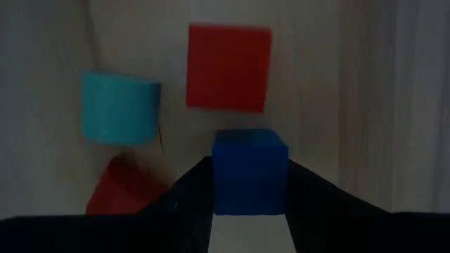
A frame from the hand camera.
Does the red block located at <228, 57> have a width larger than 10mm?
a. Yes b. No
a. Yes
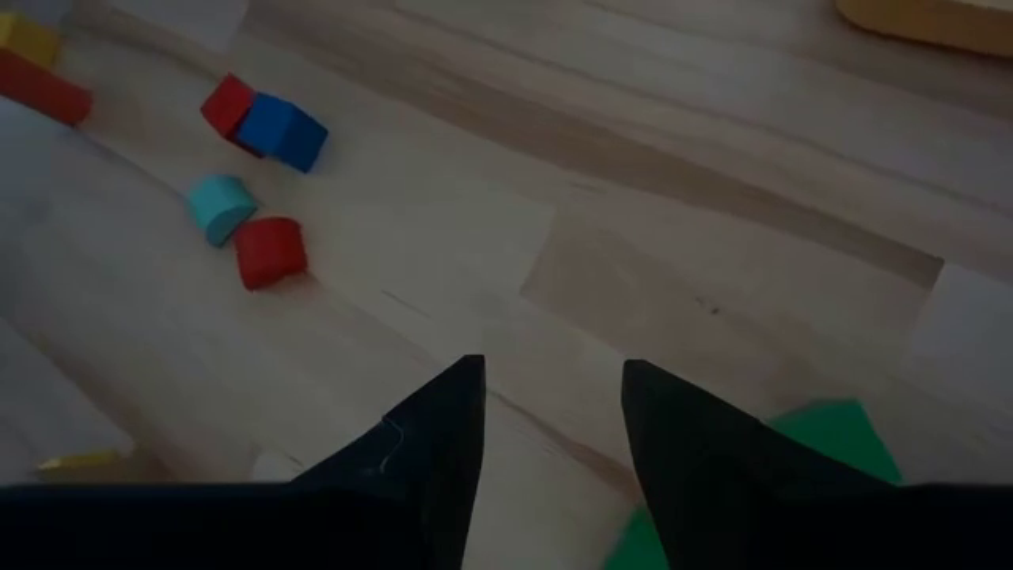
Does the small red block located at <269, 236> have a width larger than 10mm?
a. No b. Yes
b. Yes
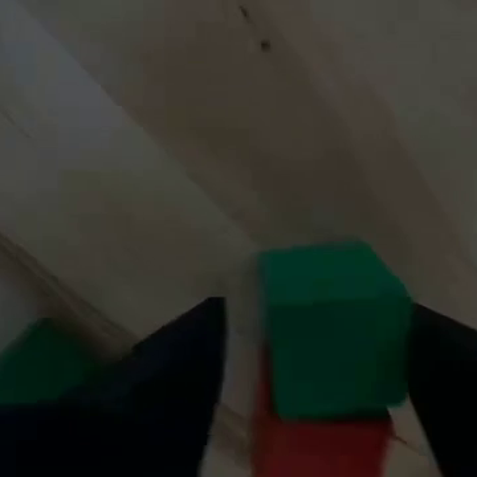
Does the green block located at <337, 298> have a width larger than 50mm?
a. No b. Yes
a. No
